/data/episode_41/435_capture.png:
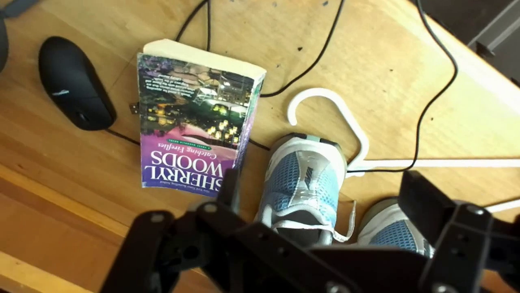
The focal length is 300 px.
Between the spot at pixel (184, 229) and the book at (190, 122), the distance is 19 cm.
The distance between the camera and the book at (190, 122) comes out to 29 cm.
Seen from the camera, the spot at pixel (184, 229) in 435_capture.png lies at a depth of 11 cm.
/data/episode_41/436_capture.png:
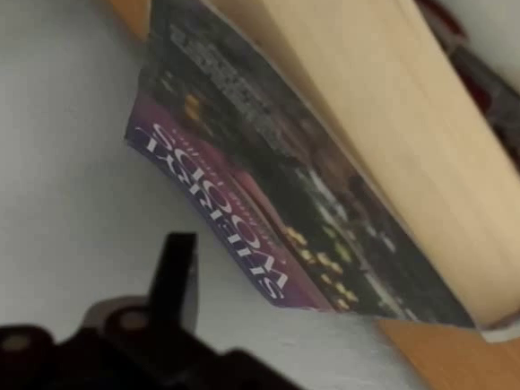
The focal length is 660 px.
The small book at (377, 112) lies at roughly 14 cm from the camera.
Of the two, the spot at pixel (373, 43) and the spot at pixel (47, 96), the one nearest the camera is the spot at pixel (373, 43).
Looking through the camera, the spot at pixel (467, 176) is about 14 cm away.
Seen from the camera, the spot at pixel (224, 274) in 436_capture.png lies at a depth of 33 cm.
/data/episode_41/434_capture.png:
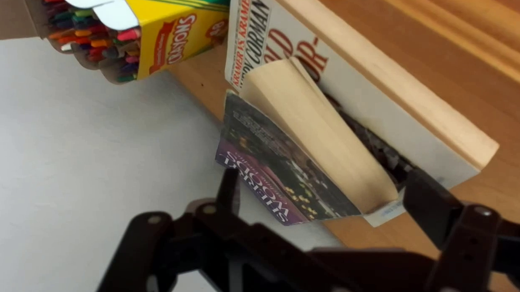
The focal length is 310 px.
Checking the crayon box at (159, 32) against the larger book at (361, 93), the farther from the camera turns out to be the crayon box.
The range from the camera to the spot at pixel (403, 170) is 18 cm.
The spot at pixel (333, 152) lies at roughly 18 cm from the camera.
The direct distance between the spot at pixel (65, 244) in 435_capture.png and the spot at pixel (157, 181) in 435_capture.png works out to 25 cm.
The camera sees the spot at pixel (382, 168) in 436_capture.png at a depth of 14 cm.
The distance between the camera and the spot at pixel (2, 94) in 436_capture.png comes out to 34 cm.
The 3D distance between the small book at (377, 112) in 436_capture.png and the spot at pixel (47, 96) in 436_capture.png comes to 25 cm.
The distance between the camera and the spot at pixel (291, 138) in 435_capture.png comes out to 33 cm.
